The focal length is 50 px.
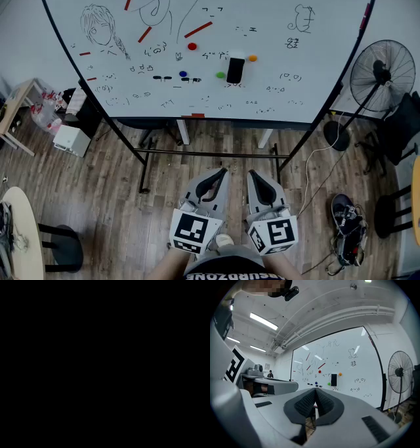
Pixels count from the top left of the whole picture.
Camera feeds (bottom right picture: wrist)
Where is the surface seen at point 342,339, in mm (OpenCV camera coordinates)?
(304, -271, 489)

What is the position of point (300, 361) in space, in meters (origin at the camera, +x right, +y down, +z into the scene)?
(-0.238, -0.035, 0.758)

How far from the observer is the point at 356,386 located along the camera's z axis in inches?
13.08

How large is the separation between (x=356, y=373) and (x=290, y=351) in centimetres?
339.2

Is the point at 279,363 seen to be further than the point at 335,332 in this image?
Yes

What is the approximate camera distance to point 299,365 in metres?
0.754

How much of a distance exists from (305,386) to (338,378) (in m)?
0.427

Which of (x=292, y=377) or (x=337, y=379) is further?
(x=292, y=377)

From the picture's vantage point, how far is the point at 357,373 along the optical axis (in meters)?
0.354

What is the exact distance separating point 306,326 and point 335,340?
1.478 metres

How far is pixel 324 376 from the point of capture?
50.5cm

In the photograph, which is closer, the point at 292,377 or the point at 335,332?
the point at 335,332

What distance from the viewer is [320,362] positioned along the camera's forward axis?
0.571 metres

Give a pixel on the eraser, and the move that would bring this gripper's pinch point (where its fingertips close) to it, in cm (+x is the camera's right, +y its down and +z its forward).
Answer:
(333, 380), offset (17.3, 10.0, 32.4)

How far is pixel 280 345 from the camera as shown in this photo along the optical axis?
267.2 centimetres

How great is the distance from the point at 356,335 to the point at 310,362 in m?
0.645

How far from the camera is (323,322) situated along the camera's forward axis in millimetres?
1287

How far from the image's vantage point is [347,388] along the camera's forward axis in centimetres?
36.7
